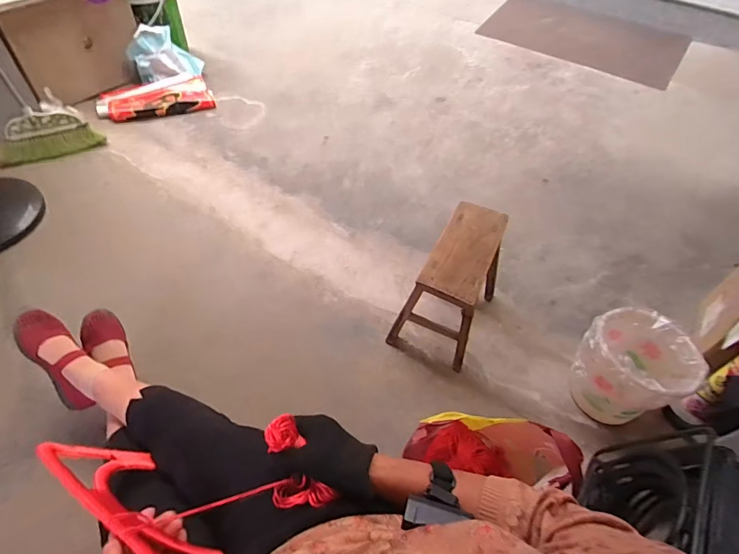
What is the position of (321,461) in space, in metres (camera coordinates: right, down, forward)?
(-0.055, 0.214, 0.489)

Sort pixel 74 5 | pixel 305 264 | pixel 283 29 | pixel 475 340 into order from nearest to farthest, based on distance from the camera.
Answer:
pixel 475 340, pixel 305 264, pixel 74 5, pixel 283 29

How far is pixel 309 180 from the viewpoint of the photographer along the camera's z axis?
1638 millimetres

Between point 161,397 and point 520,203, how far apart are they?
3.950 ft

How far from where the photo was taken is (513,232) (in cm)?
142.4

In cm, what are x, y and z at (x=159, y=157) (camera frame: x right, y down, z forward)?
(-83.5, -47.3, 167.5)

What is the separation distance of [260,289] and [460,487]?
3.044 feet

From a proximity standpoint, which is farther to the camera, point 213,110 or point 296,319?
point 213,110

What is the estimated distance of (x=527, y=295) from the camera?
1253 mm

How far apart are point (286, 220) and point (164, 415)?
809mm

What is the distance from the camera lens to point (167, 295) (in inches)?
47.64

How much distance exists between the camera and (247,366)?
3.890 feet

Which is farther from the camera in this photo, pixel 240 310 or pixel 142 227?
pixel 142 227

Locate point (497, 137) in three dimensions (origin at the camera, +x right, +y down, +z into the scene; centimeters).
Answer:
(53.7, -58.4, 176.6)

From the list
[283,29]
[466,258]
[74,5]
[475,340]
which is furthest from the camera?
[283,29]

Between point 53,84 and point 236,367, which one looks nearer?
point 236,367

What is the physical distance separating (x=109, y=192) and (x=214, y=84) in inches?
32.80

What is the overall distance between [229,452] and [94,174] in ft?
4.537

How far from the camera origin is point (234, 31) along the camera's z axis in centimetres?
246.5

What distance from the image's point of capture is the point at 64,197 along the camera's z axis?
149.7cm

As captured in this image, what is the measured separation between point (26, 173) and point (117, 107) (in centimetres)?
48.1

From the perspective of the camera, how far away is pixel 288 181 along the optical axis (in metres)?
1.647

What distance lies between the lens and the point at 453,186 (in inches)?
60.57
